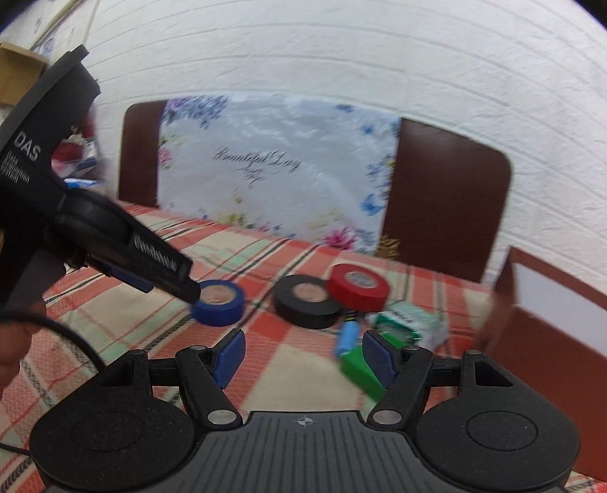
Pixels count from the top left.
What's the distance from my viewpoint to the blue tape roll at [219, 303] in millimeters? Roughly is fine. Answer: 249
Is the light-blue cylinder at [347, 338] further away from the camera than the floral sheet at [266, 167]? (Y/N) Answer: N
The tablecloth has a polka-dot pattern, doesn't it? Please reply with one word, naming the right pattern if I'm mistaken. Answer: Checked
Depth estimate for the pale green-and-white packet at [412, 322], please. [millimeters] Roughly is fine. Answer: 257
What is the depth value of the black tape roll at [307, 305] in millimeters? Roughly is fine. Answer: 271
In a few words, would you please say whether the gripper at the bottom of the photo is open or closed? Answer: It is open.
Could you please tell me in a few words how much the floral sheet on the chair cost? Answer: Sorry, the photo can't show that.
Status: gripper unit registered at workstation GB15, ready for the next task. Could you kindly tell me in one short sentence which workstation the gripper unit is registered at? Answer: The gripper unit is registered at workstation GB15.
